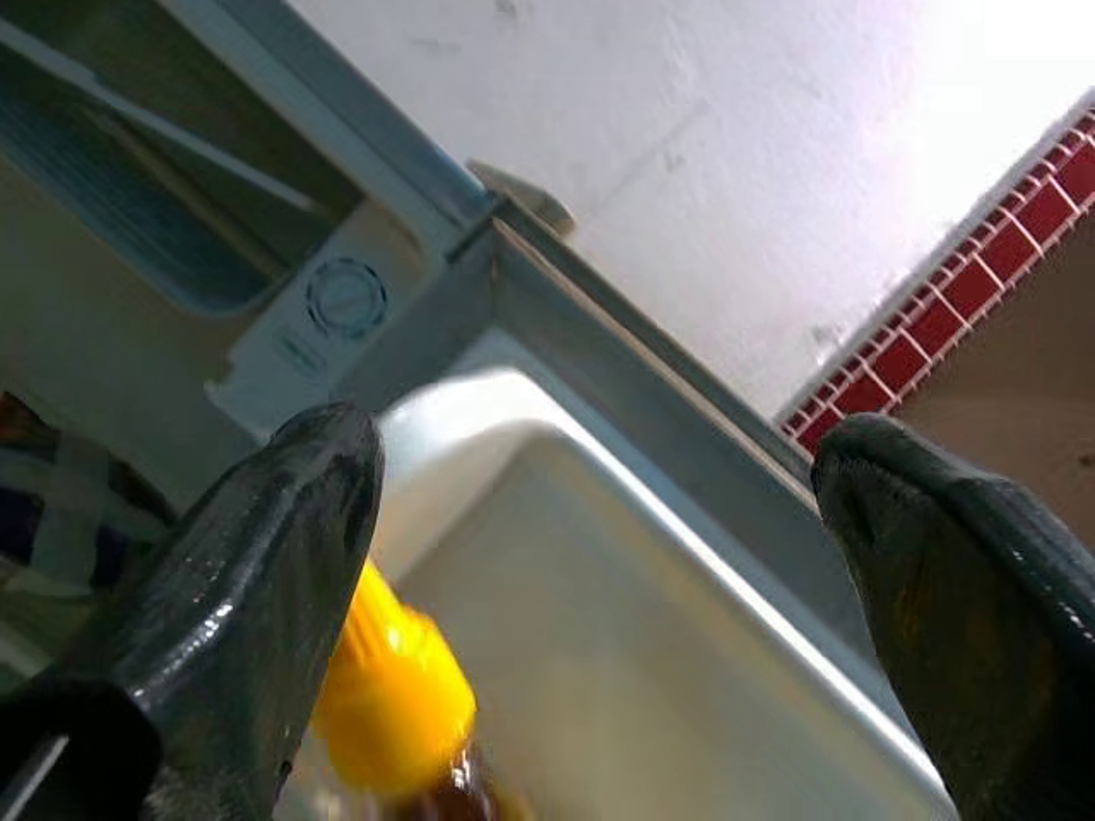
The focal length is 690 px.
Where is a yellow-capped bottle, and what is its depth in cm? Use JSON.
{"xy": [396, 693], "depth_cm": 12.2}
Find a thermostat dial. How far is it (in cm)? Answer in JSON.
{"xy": [346, 300], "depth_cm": 35.6}
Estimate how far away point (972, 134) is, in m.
0.641
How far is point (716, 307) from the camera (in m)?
0.643
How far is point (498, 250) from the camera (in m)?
0.240
